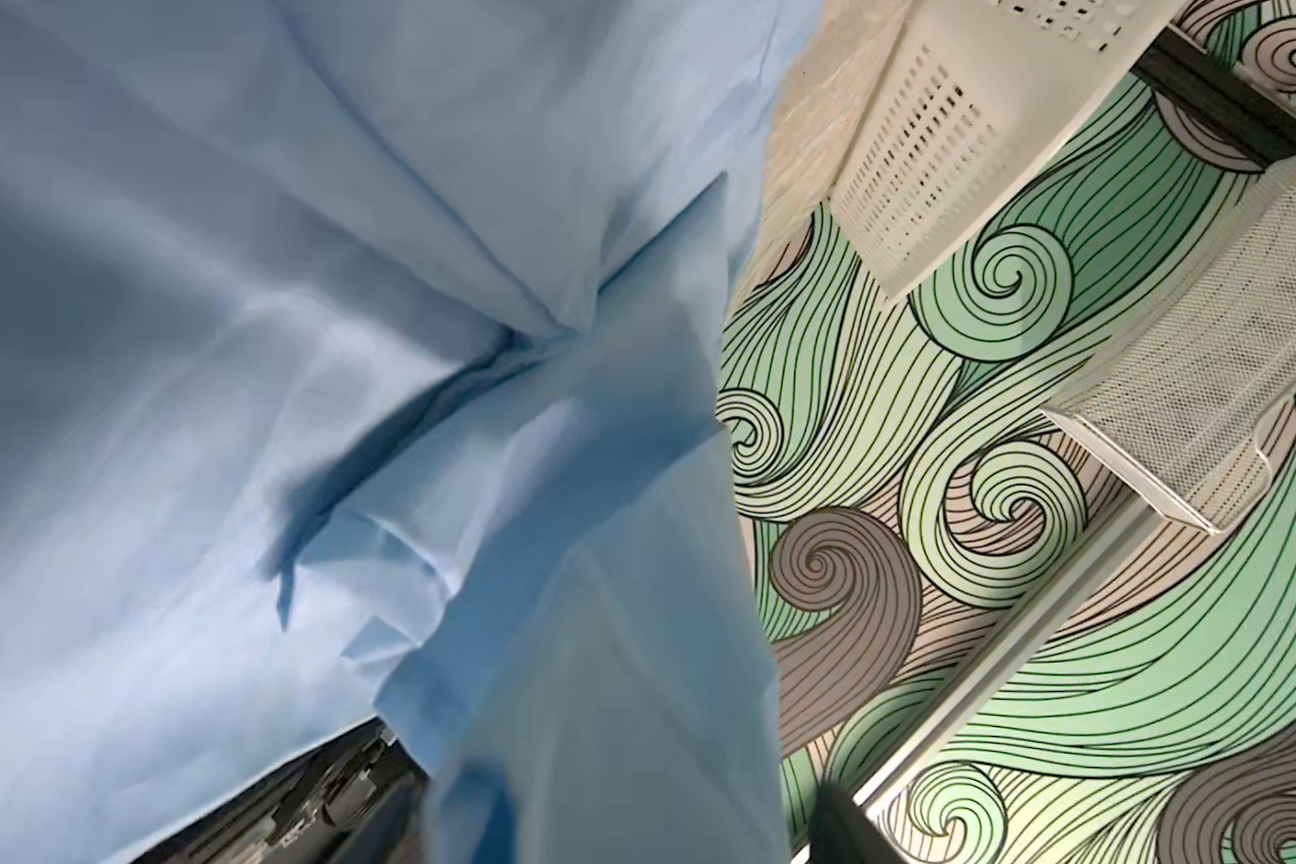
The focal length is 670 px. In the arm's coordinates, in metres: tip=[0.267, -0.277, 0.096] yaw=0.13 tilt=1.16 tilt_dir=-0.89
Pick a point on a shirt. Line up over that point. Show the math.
Shirt: at (87, 227)
Going straight down, the gripper lands at: (249, 472)
Offset right in the image: about 0.016 m (measured in the arm's xy plane; from this camera angle, the point appears left of the landing spot)
Offset up in the image: about 0.047 m
Image right, in the arm's axes = (cos(yaw), sin(yaw)) = (cos(0.13), sin(0.13)) = (0.992, 0.130)
Image up, in the arm's axes = (-sin(yaw), cos(yaw)) = (-0.130, 0.992)
Move = offset right * image right + offset up * image up = 0.016 * (0.992, 0.130) + 0.047 * (-0.130, 0.992) = (0.010, 0.049) m
New position = tip + move = (0.267, -0.277) + (0.010, 0.049) = (0.277, -0.228) m
Length of the move = sqrt(0.010^2 + 0.049^2) = 0.050 m
Lined up before moving (within 0.02 m)? 0.050 >= 0.02, so no
